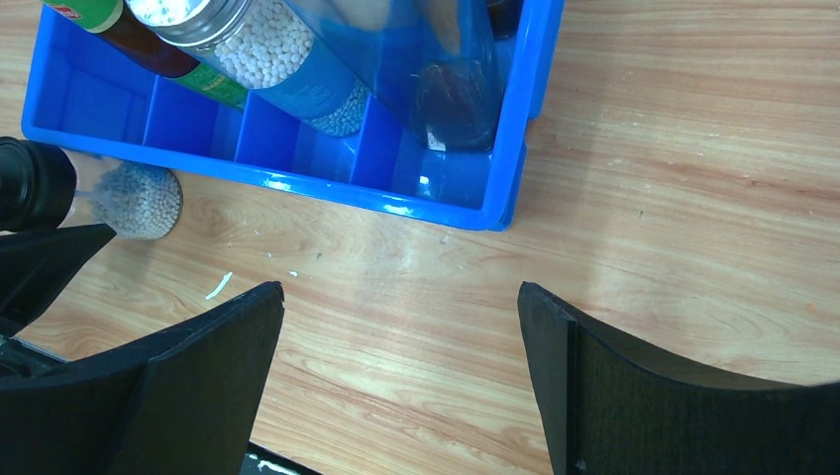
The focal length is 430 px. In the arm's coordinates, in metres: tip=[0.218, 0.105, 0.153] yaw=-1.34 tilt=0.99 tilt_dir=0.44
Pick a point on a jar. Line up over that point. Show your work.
Jar: pixel (246, 37)
Where the gripper would land: (472, 283)
Error right in the image ~ -0.072 m
Error up in the image ~ 0.108 m
Image right, in the arm's axes = (cos(yaw), sin(yaw)) = (cos(-1.34), sin(-1.34)) = (0.229, -0.973)
Image up, in the arm's axes = (-sin(yaw), cos(yaw)) = (0.973, 0.229)
Move = error right * image right + error up * image up = -0.072 * (0.229, -0.973) + 0.108 * (0.973, 0.229) = (0.089, 0.095) m
Target = tip + move = (0.218, 0.105) + (0.089, 0.095) = (0.307, 0.200) m
Distance to move = sqrt(0.089**2 + 0.095**2) = 0.130 m
Lined up already (within 0.02 m)? 0.130 >= 0.02, so no
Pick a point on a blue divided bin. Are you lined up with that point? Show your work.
Blue divided bin: pixel (106, 109)
Where the gripper would land: (472, 283)
Error right in the image ~ -0.285 m
Error up in the image ~ 0.137 m
Image right, in the arm's axes = (cos(yaw), sin(yaw)) = (cos(-1.34), sin(-1.34)) = (0.229, -0.973)
Image up, in the arm's axes = (-sin(yaw), cos(yaw)) = (0.973, 0.229)
Move = error right * image right + error up * image up = -0.285 * (0.229, -0.973) + 0.137 * (0.973, 0.229) = (0.068, 0.309) m
Target = tip + move = (0.218, 0.105) + (0.068, 0.309) = (0.286, 0.414) m
Distance to move = sqrt(0.068**2 + 0.309**2) = 0.316 m
Lined up (within 0.02 m)? 0.316 >= 0.02, so no
